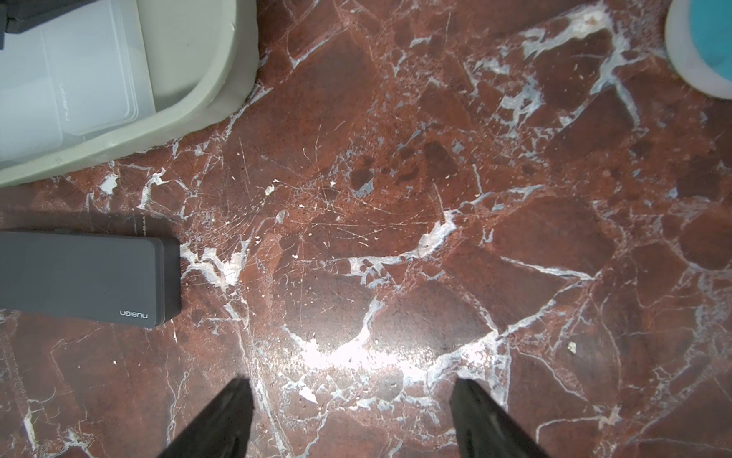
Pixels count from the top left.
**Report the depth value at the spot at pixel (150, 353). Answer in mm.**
Approximately 251 mm.

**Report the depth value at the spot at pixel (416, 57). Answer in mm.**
Approximately 200 mm.

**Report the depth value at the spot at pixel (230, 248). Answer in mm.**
Approximately 231 mm.

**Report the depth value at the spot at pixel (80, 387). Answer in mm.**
Approximately 266 mm.

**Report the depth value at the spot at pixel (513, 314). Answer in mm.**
Approximately 205 mm.

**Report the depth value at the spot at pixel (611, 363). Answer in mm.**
Approximately 198 mm.

